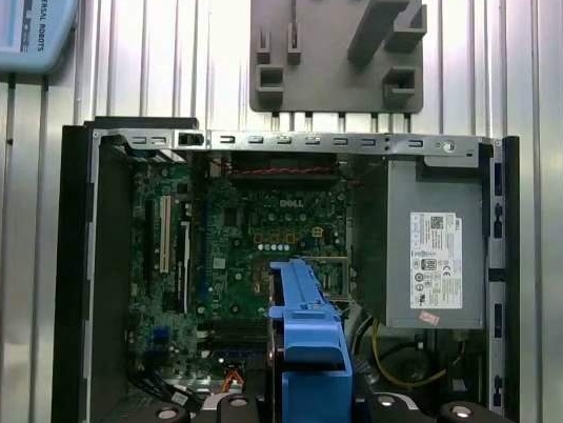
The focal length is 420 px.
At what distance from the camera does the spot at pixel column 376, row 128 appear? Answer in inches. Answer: Around 19.9 inches
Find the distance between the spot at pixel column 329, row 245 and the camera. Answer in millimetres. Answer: Around 477 millimetres
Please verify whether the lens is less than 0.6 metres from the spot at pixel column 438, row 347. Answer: Yes
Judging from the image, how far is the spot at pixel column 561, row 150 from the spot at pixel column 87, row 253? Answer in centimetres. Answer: Around 53.9 centimetres
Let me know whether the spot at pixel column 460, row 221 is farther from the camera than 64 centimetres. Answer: No
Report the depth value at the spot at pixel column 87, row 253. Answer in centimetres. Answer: Around 32.2 centimetres
